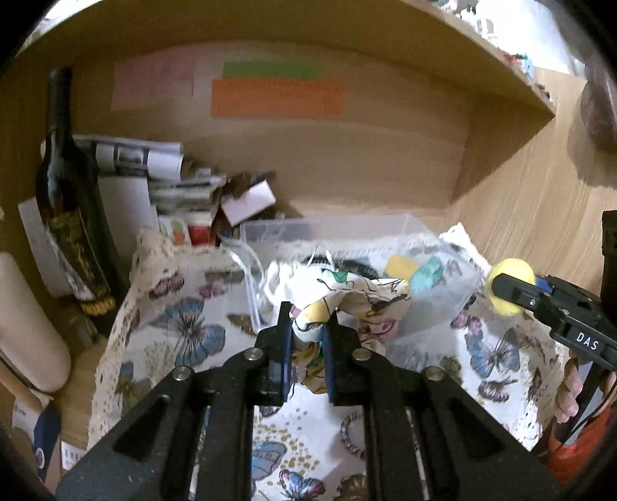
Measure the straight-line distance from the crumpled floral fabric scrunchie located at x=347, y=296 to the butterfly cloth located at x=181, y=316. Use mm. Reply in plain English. Roughly 205mm.
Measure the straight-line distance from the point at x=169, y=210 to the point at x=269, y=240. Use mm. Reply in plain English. Roughly 138mm.
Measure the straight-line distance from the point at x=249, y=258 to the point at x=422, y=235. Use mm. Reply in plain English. Roughly 247mm.
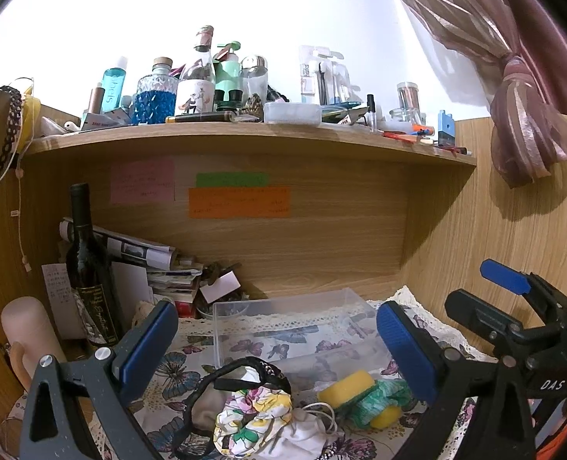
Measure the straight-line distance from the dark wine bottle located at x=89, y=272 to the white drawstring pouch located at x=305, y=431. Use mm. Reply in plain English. Roughly 309mm.
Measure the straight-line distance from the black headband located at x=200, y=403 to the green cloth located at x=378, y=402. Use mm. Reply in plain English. Roughly 195mm.
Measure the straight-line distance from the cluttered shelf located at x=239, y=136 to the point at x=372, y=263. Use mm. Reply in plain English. Roughly 466mm.
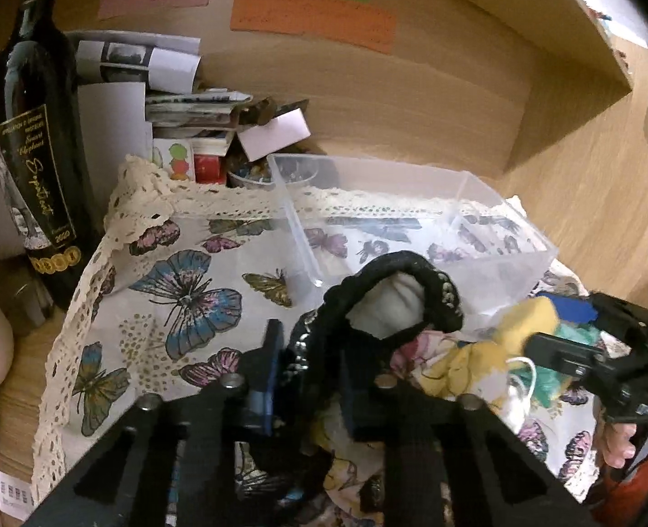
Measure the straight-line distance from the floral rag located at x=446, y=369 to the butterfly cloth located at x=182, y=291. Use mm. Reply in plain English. Roughly 178mm.
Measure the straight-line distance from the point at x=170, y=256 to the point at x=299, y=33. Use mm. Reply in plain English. Roughly 290mm.
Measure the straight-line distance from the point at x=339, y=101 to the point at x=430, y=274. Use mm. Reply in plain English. Roughly 302mm.
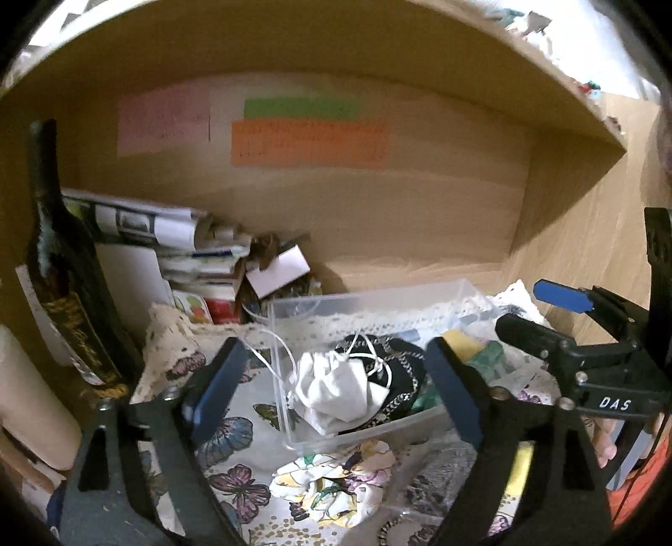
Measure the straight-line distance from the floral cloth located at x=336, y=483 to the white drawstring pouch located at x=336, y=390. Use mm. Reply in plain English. Roughly 77mm.
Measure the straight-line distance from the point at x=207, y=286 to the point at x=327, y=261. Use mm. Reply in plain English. Roughly 189mm.
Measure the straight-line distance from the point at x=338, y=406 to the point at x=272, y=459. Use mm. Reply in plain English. Roughly 80mm.
